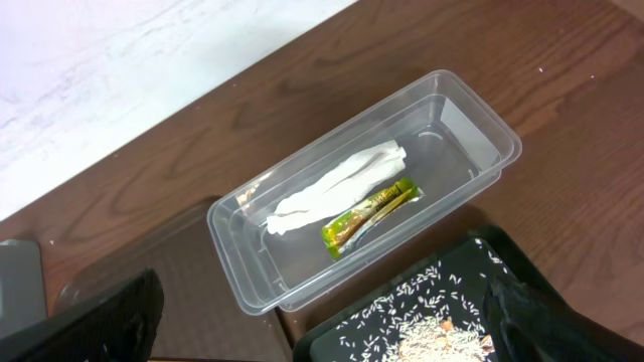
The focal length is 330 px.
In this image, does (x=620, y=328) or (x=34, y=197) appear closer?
(x=620, y=328)

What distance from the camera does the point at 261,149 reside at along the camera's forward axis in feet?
1.625

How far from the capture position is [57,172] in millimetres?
533

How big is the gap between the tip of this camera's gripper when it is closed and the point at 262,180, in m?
0.288

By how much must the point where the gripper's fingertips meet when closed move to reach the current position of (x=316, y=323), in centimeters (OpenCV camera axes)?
(-0.3, 13.9, 29.8)

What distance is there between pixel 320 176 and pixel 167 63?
284 mm

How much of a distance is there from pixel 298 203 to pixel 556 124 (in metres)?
0.348

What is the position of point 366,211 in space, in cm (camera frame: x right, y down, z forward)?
(5.9, 3.9, 40.2)

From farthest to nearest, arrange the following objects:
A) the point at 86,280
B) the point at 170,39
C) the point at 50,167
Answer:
1. the point at 50,167
2. the point at 86,280
3. the point at 170,39

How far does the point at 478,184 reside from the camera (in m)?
0.368

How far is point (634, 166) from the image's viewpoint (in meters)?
0.381

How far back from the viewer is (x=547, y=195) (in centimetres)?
38.9

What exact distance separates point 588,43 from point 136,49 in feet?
2.031

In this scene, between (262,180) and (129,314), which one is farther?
(262,180)

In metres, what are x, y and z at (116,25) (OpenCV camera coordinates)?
(-0.253, -0.192, 0.403)

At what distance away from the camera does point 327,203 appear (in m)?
0.414

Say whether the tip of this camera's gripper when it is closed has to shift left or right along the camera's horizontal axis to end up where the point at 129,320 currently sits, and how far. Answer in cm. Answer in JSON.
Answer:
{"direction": "left", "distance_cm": 4.7}

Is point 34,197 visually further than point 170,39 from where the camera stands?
Yes

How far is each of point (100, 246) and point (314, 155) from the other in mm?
370

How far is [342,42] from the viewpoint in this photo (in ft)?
1.753

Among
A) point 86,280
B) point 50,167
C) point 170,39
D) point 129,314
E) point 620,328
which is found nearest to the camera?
point 129,314

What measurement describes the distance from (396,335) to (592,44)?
0.468m

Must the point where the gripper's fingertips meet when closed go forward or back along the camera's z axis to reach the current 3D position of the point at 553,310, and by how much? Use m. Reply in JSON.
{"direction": "back", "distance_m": 0.026}

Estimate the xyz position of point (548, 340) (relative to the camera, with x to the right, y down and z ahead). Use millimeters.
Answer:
(49, 34, 69)

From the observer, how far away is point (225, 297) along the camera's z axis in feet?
1.401

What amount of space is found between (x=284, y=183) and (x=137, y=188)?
0.896 feet

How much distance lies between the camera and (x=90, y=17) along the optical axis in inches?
15.03
